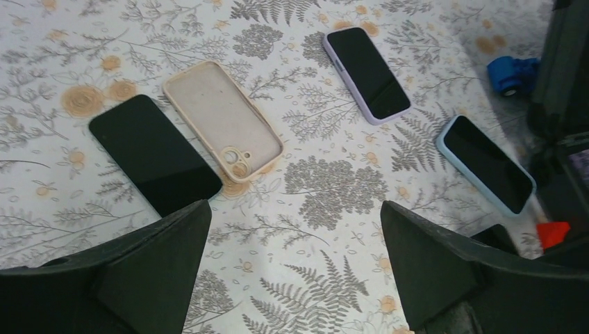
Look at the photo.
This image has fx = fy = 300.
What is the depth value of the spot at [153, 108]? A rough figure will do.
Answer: I'd estimate 33cm.
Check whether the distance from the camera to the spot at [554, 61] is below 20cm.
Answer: Nope.
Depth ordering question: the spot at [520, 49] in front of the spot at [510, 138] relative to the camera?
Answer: Nope.
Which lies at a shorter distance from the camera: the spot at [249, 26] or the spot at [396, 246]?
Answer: The closer one is the spot at [396, 246].
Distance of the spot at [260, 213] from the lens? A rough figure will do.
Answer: Approximately 33cm.
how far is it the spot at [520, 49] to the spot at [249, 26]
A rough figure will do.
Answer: Somewhere around 49cm.
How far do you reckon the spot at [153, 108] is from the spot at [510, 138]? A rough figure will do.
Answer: It's about 51cm.
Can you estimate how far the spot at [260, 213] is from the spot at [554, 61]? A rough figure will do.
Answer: About 42cm apart.
